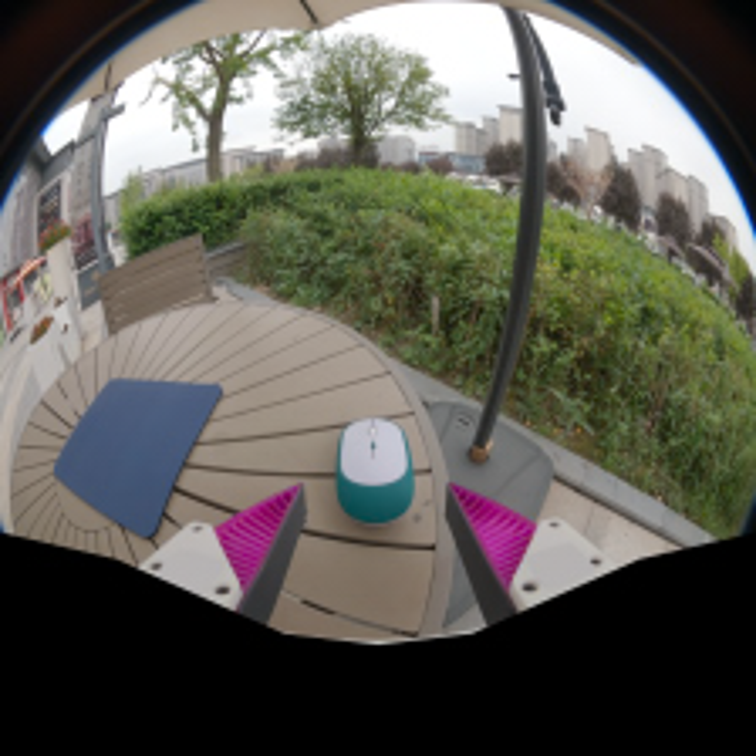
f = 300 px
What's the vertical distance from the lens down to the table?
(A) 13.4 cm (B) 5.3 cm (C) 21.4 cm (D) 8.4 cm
C
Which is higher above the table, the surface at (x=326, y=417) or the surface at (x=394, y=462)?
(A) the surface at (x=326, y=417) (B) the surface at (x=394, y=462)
B
